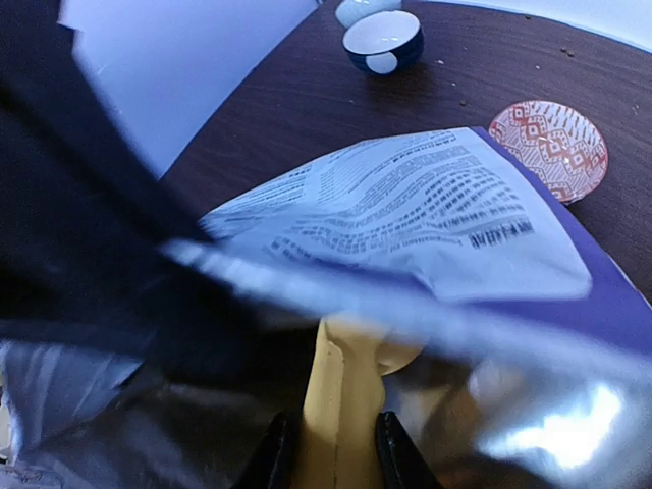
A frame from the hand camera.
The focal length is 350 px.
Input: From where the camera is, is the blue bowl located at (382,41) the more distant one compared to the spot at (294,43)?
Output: Nope.
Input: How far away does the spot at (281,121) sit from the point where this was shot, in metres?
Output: Around 0.50 metres.
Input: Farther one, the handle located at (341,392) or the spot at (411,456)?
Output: The handle located at (341,392).
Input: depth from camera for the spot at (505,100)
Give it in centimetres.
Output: Around 36 centimetres.
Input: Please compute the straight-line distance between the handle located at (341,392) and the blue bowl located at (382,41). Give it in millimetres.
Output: Around 441 millimetres.
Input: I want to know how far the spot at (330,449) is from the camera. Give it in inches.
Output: Around 3 inches.
